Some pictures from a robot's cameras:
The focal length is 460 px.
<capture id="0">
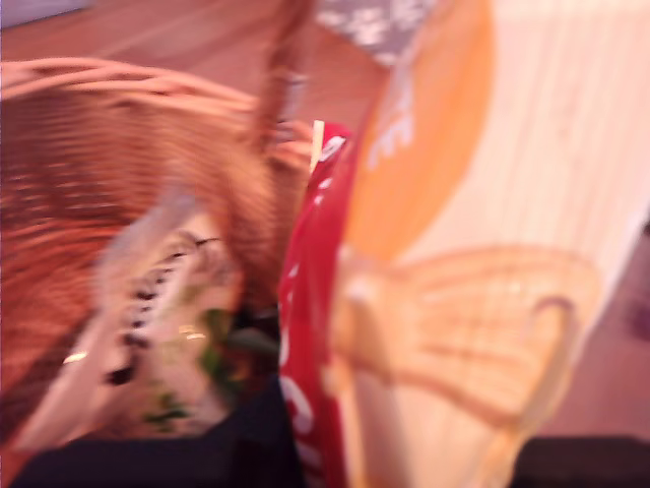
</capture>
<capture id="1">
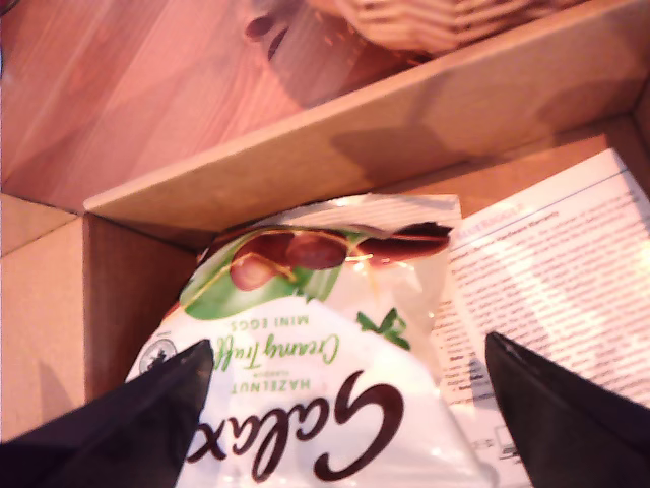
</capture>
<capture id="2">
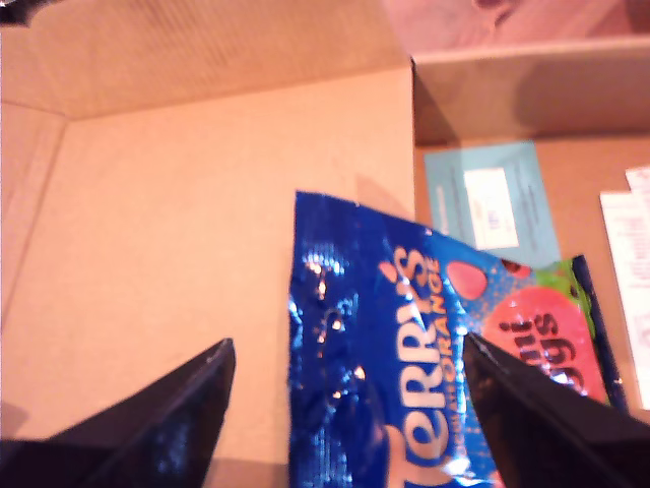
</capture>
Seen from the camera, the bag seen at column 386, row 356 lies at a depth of 0.150m.
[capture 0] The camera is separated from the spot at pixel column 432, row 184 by 0.061m.
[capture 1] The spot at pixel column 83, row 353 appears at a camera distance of 0.158m.
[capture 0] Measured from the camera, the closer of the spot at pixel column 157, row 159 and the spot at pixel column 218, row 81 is the spot at pixel column 157, row 159.
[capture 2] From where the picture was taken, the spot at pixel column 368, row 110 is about 0.214m away.
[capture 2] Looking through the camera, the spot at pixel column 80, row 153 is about 0.254m away.
